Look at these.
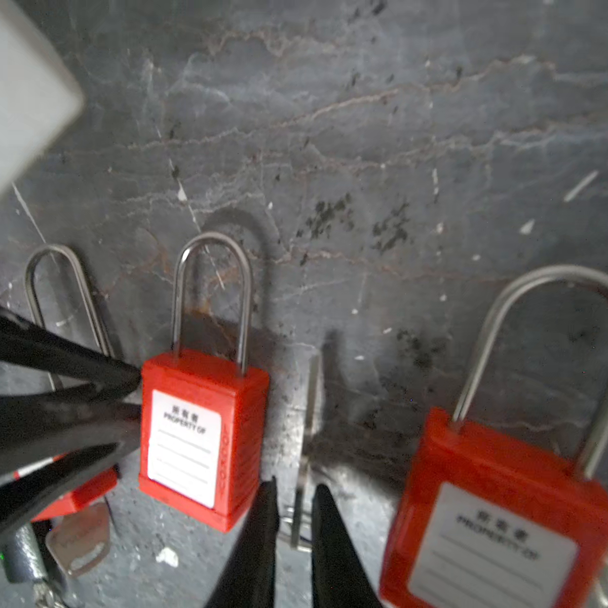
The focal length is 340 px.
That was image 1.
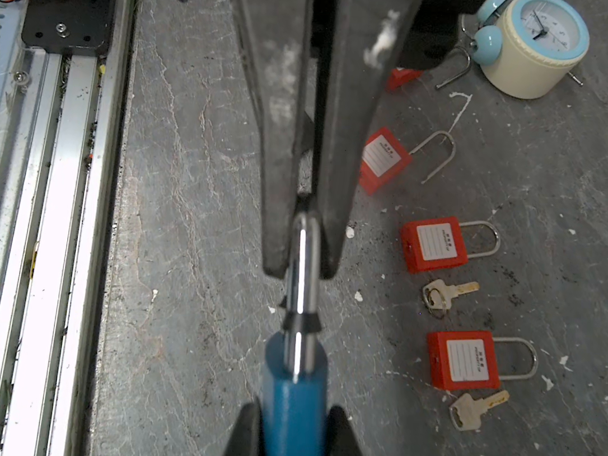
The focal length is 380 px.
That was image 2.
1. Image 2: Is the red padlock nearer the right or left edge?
right
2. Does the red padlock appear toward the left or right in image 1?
left
